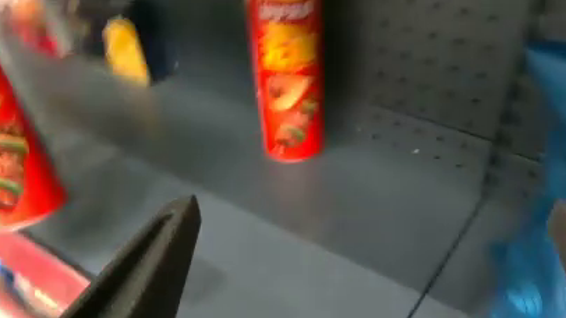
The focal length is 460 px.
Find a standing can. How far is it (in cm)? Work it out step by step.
Pixel: (285, 66)
Opposite edges: (254, 69), (322, 68)
Span in the image = sqrt((322 - 254)^2 + (69 - 68)^2) = 68 px
Physical span ≈ 6.5 cm
Distance from the camera = focal length * physical span / span in the image = 460 * 6.5 / 68 = 44.0 cm
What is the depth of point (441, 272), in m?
0.376
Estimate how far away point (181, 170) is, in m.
0.466
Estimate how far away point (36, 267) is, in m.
0.413
